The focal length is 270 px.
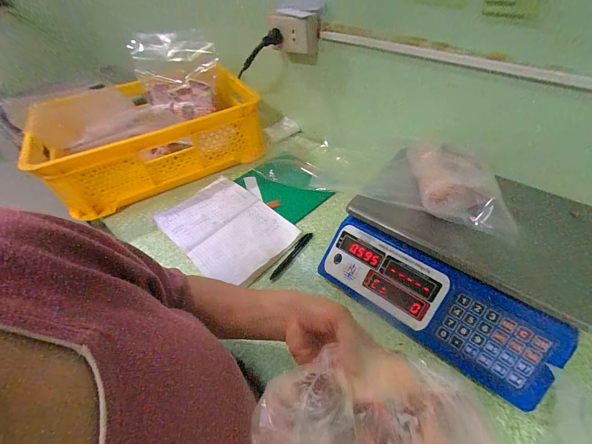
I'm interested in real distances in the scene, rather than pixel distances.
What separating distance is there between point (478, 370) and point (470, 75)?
0.55 metres

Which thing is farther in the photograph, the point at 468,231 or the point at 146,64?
the point at 146,64

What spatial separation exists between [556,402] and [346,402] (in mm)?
364

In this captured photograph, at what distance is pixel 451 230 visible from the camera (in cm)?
38.7

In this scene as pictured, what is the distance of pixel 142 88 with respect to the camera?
2.576 ft

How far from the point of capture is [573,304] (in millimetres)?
322

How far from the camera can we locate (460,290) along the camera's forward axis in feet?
1.22

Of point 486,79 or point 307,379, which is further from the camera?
point 486,79

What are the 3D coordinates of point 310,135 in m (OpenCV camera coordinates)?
(0.043, -0.263, 0.805)

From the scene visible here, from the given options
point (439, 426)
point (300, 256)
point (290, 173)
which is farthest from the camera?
point (290, 173)

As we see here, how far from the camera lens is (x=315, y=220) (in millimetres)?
595

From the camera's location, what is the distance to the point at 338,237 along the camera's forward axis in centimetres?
46.9

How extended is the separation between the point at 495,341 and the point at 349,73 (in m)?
0.68

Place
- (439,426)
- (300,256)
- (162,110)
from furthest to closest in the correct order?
(162,110) → (300,256) → (439,426)

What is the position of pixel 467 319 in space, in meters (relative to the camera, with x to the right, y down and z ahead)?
(0.236, 0.135, 0.367)

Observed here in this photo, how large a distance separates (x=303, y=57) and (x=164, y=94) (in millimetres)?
421

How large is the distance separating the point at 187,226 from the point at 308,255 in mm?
268

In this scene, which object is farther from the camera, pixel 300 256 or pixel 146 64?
pixel 146 64

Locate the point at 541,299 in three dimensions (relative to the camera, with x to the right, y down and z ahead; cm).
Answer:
(30.7, 9.7, 33.3)

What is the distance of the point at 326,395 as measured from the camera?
0.627 ft

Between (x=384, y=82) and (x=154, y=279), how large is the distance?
2.328 ft

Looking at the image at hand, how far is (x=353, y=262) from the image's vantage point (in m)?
0.45

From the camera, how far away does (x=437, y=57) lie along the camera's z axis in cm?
57.0
